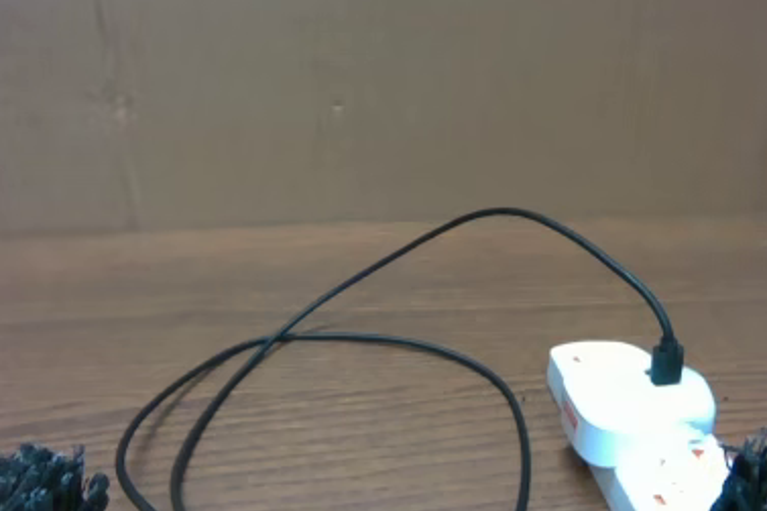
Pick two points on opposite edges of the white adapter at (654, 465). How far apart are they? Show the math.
Physical span ~ 5.8 cm
Opposite edges: (603, 493), (710, 435)
Apparent span = sqrt((710 - 603)**2 + (493 - 435)**2) = 122 px
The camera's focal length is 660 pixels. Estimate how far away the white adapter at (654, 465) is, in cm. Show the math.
Depth = focal length * physical span / apparent span = 660 * 5.8 / 122 = 31.4 cm
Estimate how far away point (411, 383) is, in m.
0.414
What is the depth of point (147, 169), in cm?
60.2
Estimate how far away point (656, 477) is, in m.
0.303
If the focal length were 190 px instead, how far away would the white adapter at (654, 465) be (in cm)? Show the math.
Depth = focal length * physical span / apparent span = 190 * 5.8 / 122 = 9.0 cm
